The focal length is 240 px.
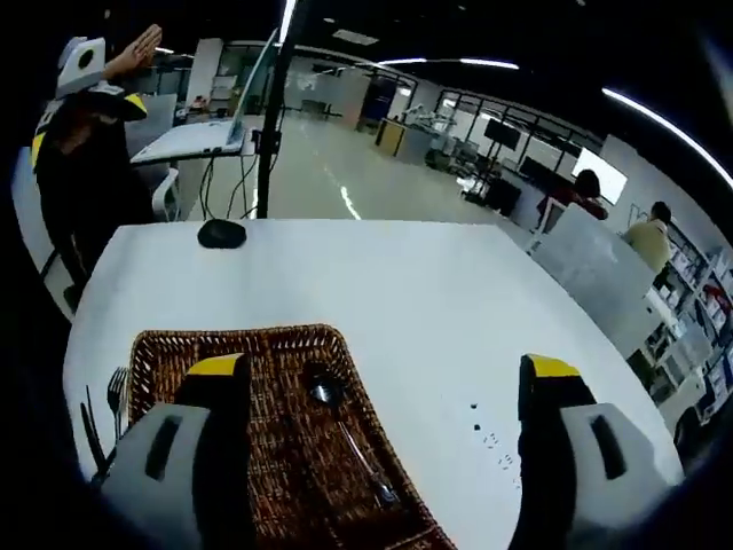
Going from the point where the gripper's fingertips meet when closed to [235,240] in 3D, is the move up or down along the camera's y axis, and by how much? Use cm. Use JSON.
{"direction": "up", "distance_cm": 8.3}

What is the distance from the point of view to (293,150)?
11.865 ft

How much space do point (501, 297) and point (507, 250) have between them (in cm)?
28.1

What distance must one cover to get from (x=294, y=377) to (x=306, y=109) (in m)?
6.86

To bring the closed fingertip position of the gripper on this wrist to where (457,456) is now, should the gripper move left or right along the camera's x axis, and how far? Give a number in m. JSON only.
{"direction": "right", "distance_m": 0.083}

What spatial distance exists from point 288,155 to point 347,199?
5.316 feet

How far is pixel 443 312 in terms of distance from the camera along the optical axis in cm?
40.6

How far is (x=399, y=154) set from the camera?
455.0cm

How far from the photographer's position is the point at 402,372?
293mm

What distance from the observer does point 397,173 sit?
12.888 feet

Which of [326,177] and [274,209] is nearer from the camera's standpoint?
[274,209]

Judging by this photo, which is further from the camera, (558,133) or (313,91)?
(313,91)

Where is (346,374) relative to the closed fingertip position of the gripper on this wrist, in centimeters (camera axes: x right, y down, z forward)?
(-4.7, 7.4, 11.2)

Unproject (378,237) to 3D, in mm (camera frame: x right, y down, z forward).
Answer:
(-1, -40, 545)

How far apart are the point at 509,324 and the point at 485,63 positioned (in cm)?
478.1

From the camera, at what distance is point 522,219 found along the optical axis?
351.8cm

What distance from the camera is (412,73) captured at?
5.12 metres

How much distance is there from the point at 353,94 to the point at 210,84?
13.102 feet

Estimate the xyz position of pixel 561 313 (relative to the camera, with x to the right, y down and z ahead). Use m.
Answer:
(0.492, 0.157, 0.504)

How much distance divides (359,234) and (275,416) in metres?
0.41

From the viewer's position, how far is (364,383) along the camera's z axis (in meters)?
0.27

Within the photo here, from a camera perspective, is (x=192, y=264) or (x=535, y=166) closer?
(x=192, y=264)

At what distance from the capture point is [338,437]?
0.20 m

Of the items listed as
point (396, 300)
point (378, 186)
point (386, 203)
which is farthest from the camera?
point (378, 186)

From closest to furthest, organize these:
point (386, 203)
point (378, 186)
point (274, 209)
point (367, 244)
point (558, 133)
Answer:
point (367, 244), point (274, 209), point (386, 203), point (378, 186), point (558, 133)

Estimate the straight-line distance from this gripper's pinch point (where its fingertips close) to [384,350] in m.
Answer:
0.20

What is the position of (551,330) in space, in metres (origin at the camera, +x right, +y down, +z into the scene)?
(0.398, 0.174, 0.437)
